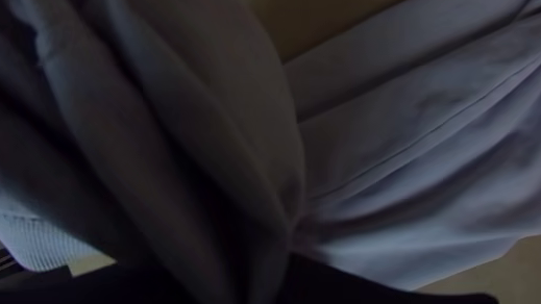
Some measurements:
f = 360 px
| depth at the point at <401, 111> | 8.7 inches. |
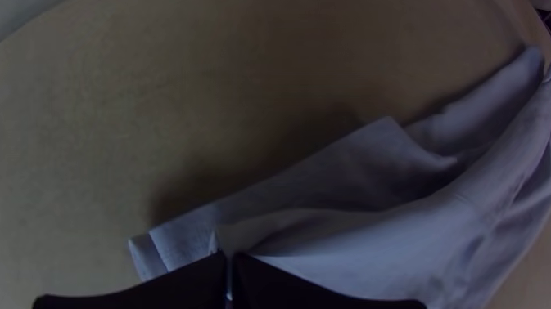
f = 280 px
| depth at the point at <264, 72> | 8.1 inches. |
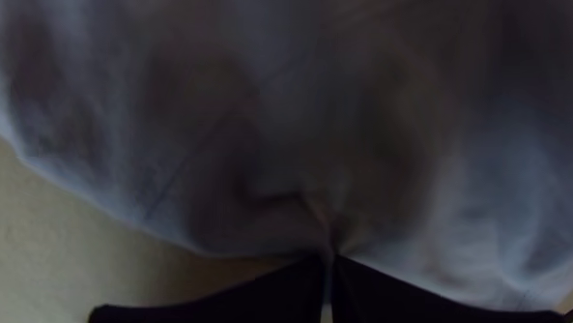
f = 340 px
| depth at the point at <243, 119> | 3.8 inches. |
